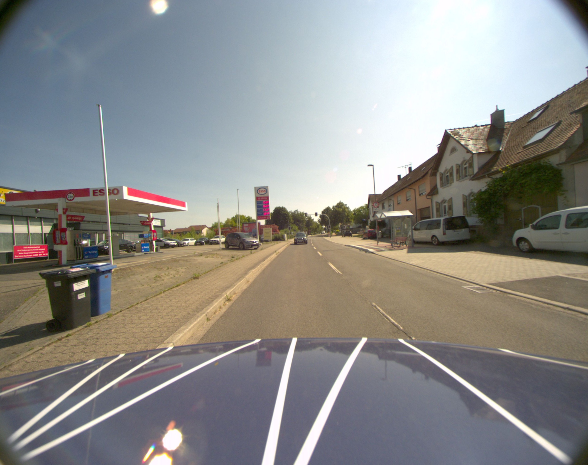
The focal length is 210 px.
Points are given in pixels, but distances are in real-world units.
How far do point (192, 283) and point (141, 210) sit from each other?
15.8 metres

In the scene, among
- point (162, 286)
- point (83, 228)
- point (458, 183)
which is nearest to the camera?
point (162, 286)

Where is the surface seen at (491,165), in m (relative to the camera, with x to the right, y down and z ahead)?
(13.37, -4.73, 14.10)

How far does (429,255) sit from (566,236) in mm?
4548

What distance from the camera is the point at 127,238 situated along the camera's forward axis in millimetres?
27065

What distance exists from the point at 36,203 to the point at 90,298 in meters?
16.4

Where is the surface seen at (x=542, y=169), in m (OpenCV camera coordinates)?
(12.25, -3.19, 10.20)

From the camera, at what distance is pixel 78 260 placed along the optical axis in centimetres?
1362

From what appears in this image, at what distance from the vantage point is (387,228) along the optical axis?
38.8 m

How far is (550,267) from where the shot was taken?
6.63 meters

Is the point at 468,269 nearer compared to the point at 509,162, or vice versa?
the point at 468,269

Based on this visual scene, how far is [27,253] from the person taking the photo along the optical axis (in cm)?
1739

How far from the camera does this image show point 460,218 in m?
14.0

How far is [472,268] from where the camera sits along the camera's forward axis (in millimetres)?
7462

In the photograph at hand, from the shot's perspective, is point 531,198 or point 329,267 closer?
point 329,267

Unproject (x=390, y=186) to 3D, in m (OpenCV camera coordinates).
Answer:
(20.87, -10.48, 45.00)

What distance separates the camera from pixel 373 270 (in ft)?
27.5

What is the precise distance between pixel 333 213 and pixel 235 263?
67947 mm

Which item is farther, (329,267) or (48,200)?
(48,200)

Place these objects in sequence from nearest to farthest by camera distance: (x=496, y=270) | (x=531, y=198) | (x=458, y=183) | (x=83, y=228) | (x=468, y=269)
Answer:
(x=496, y=270)
(x=468, y=269)
(x=531, y=198)
(x=458, y=183)
(x=83, y=228)

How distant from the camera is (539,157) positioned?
1035 centimetres

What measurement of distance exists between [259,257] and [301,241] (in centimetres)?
1532

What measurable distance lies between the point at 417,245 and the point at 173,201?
20.8m
